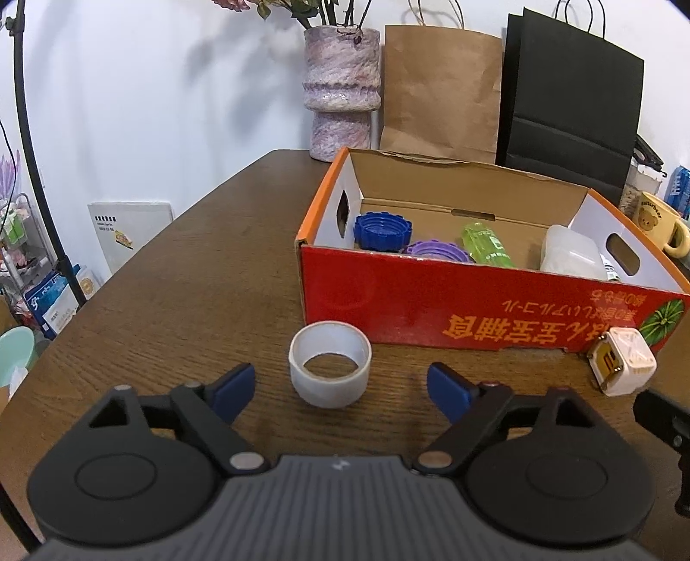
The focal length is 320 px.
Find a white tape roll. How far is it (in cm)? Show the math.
Pixel: (322, 338)
Opposite edges: (322, 407), (334, 321)
Apparent size = sqrt((334 - 322)^2 + (407 - 321)^2) = 87 px
True size: about 5.0 cm
Distance from the camera = focal length * true size / apparent size = 320 * 5.0 / 87 = 18.4 cm
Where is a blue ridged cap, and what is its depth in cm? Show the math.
Pixel: (377, 230)
Opposite edges: (354, 230), (411, 232)
Apparent size = sqrt((411 - 354)^2 + (232 - 230)^2) = 57 px
True size: about 5.3 cm
Distance from the camera = focal length * true size / apparent size = 320 * 5.3 / 57 = 29.8 cm
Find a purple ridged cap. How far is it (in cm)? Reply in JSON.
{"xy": [432, 248], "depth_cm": 26.4}
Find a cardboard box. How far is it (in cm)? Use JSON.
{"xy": [401, 298], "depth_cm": 18.0}
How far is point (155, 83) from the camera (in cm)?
58.4
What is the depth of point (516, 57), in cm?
36.3
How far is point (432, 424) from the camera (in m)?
0.163
